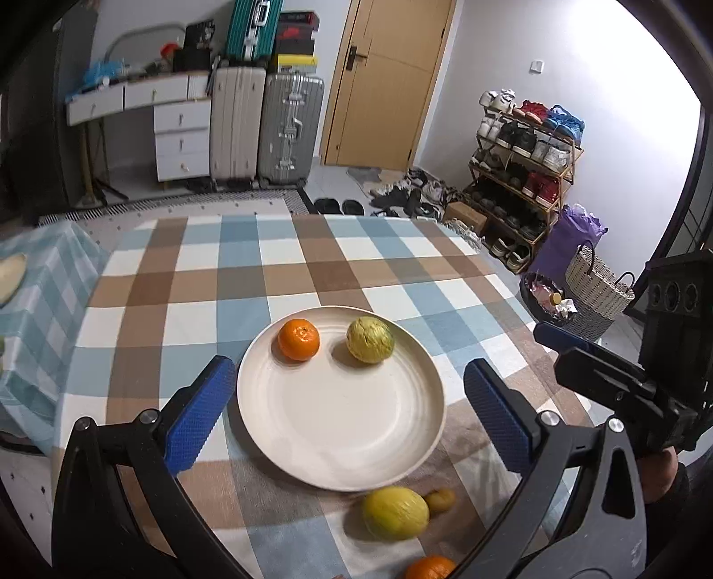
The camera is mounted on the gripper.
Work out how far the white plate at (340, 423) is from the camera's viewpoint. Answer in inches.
9.1
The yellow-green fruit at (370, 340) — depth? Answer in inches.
10.3
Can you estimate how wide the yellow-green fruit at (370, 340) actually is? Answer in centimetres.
4.5
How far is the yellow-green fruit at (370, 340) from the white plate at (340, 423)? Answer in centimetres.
8.6
